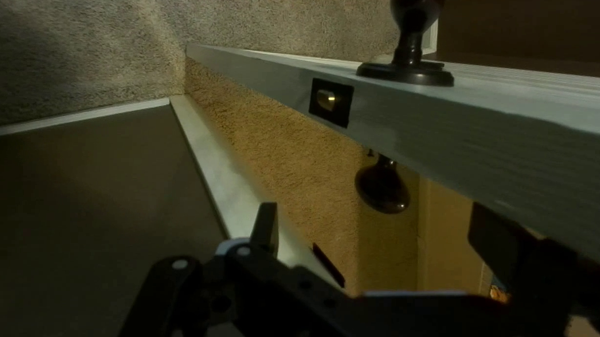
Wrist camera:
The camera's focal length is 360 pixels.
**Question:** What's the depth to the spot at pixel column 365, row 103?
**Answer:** ~0.203 m.

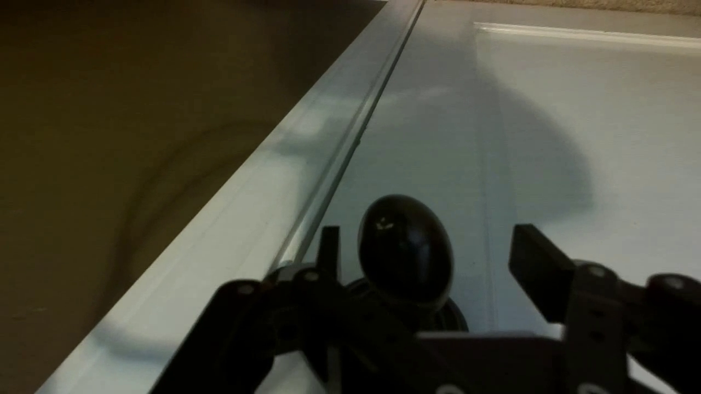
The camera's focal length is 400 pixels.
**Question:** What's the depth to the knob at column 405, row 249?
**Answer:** ~0.149 m.

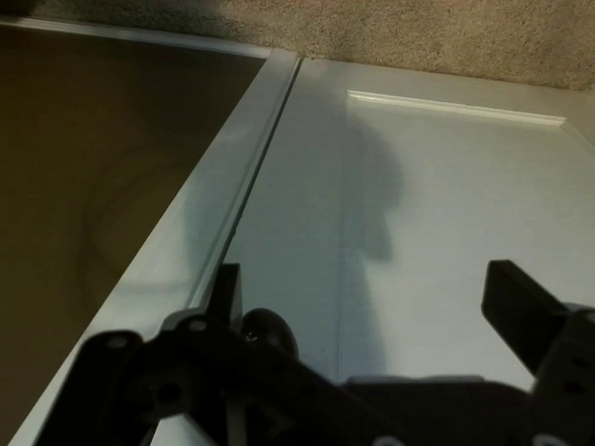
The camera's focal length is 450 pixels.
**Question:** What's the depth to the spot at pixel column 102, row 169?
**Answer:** ~0.513 m.

